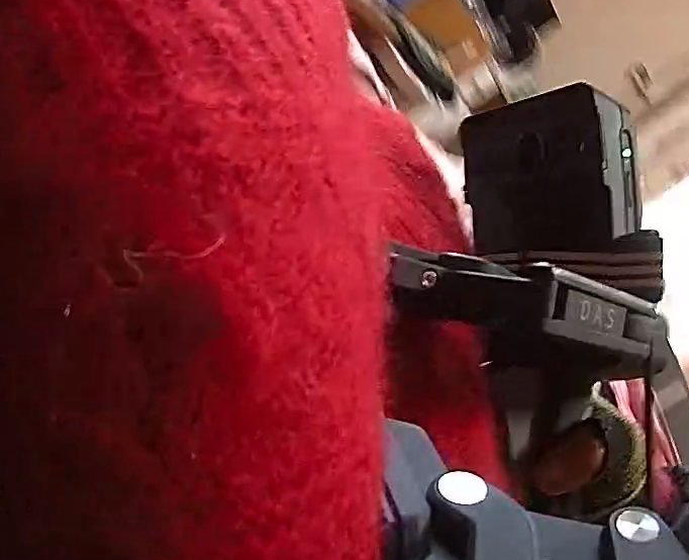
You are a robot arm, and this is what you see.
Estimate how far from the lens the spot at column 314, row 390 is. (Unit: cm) Depth: 7.6 cm.
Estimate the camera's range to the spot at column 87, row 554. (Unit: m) 0.066 m, roughly.
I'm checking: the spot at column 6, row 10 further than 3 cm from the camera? yes
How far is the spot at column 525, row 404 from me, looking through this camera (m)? It's 0.214 m away.
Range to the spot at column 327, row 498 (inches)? Its depth is about 3.0 in.
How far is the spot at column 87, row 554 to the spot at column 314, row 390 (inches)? About 1.4 in, straight-line.
